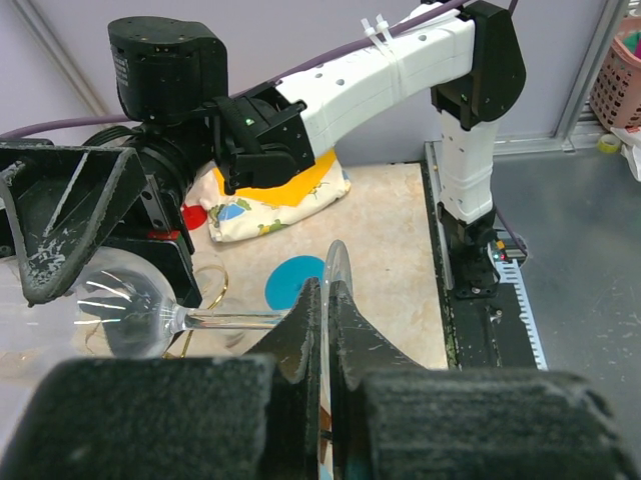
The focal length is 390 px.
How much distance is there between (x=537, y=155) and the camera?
845 millimetres

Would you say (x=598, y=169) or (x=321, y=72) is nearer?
(x=321, y=72)

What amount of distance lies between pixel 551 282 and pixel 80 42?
98.6 centimetres

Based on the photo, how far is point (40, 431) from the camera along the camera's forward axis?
0.031m

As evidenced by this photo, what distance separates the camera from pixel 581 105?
0.803m

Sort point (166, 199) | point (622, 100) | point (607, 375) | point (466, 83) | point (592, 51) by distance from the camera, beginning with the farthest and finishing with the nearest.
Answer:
point (622, 100), point (592, 51), point (607, 375), point (466, 83), point (166, 199)

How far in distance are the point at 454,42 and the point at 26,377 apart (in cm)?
37.9

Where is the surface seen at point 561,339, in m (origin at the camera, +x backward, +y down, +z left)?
(-0.605, 0.154, -0.368)

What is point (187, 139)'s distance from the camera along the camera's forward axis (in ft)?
0.953

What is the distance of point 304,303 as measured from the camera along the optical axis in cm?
11.7

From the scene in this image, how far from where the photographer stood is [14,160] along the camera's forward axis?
0.199 metres

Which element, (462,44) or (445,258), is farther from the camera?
(445,258)

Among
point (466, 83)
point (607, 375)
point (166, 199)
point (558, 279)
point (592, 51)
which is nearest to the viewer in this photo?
point (166, 199)

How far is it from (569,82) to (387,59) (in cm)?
64.8

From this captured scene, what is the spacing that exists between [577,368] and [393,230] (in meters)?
0.381

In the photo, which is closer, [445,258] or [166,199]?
[166,199]

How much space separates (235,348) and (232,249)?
226 mm

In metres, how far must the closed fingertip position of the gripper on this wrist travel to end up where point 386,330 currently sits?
0.539

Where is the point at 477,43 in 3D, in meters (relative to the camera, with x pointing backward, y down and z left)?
(-0.351, -0.179, -0.137)

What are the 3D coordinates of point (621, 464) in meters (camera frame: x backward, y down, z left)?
(-0.029, 0.017, -0.022)

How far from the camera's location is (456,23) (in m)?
0.341

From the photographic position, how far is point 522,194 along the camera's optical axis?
2.582ft

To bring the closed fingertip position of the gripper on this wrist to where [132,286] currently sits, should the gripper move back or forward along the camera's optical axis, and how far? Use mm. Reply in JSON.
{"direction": "forward", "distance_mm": 30}

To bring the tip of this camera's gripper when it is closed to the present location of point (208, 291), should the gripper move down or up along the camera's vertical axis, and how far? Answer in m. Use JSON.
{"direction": "down", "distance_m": 0.037}

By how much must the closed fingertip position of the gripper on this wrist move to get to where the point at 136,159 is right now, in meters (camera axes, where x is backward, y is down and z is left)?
(-0.043, -0.059, 0.094)

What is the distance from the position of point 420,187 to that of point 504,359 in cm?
39.1

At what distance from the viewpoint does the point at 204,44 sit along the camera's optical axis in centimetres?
25.0
